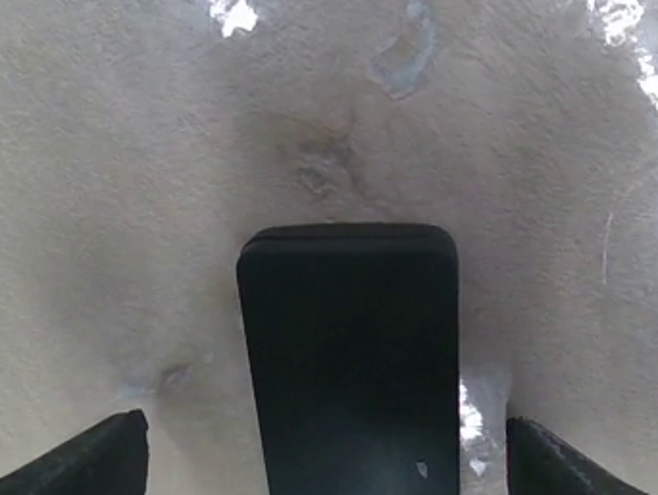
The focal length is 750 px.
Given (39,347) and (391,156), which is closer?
(391,156)

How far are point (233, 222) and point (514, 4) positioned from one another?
0.061 m

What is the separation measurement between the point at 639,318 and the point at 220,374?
82 millimetres

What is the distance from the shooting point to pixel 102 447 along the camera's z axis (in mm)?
124

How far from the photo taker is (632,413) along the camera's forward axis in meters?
0.141

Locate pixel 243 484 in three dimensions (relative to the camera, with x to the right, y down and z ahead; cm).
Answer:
(-1.9, 5.2, 16.2)

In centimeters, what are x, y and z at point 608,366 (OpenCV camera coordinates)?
(5.3, 2.3, 13.9)

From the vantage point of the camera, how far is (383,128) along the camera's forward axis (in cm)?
13.0

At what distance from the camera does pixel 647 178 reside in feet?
0.411

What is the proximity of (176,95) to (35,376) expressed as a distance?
0.070 meters

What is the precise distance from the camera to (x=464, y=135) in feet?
0.420

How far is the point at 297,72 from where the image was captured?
129 millimetres

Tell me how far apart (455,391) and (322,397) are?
24 millimetres

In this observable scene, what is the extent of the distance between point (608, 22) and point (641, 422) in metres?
0.075

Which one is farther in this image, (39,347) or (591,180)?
(39,347)

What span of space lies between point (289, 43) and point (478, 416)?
0.079m

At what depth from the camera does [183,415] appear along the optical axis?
6.22 inches

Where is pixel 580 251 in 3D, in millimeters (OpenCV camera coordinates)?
(45, 1, 132)

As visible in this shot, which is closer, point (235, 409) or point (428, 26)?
point (428, 26)

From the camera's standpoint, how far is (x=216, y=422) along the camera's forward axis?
0.157 metres

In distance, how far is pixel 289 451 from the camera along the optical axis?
0.142m
